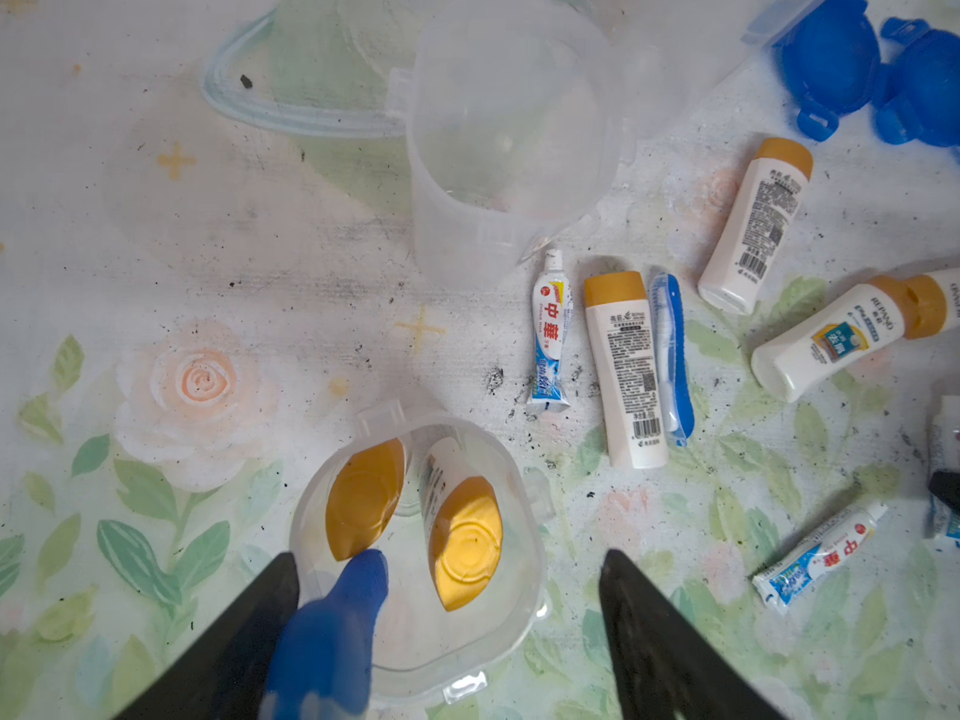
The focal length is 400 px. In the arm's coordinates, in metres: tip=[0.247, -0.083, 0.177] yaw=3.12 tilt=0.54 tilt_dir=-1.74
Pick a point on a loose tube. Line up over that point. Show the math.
Loose tube: at (819, 554)
Spot straight below the gripper: (443, 511)
Error right in the image: about 0.260 m
Error up in the image: about -0.067 m
Image right, in the arm's axes = (cos(yaw), sin(yaw)) = (cos(3.12), sin(3.12)) = (-1.000, 0.022)
Image up, in the arm's axes = (-sin(yaw), cos(yaw)) = (-0.022, -1.000)
Move = error right * image right + error up * image up = 0.260 * (-1.000, 0.022) + (-0.067) * (-0.022, -1.000) = (-0.259, 0.073) m
New position = tip + move = (0.247, -0.083) + (-0.259, 0.073) = (-0.012, -0.010) m
Length of the move = sqrt((-0.259)^2 + 0.073^2) = 0.269 m
Lined up already (within 0.02 m)? 0.269 >= 0.02, so no
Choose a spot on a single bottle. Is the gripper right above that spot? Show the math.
Single bottle: at (626, 374)
Spot straight below the gripper: (443, 511)
Error right in the image: about 0.120 m
Error up in the image: about 0.046 m
Image right, in the arm's axes = (cos(yaw), sin(yaw)) = (cos(3.12), sin(3.12)) = (-1.000, 0.022)
Image up, in the arm's axes = (-sin(yaw), cos(yaw)) = (-0.022, -1.000)
Move = error right * image right + error up * image up = 0.120 * (-1.000, 0.022) + 0.046 * (-0.022, -1.000) = (-0.121, -0.043) m
New position = tip + move = (0.247, -0.083) + (-0.121, -0.043) = (0.126, -0.126) m
Length of the move = sqrt((-0.121)^2 + (-0.043)^2) = 0.128 m
Lined up (within 0.02 m)? 0.128 >= 0.02, so no
